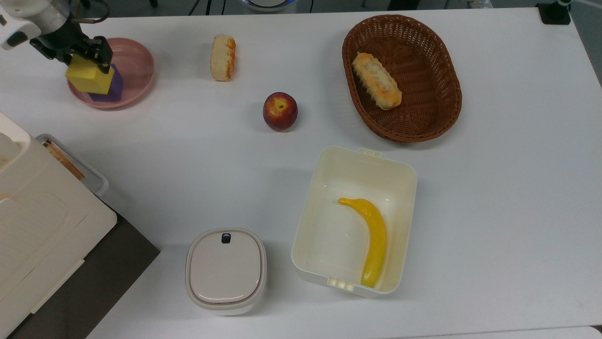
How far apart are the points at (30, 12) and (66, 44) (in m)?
0.100
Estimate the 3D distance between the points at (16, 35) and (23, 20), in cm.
3.1
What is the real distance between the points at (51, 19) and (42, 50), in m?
0.156
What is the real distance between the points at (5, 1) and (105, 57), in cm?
20.0
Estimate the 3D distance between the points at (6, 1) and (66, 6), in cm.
9.4
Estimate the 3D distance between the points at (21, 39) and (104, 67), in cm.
18.3
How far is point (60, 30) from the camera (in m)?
0.726
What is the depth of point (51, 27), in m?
0.702
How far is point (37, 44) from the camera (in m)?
0.798
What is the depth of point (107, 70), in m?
0.882
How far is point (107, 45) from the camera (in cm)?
81.7
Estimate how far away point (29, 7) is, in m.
0.652
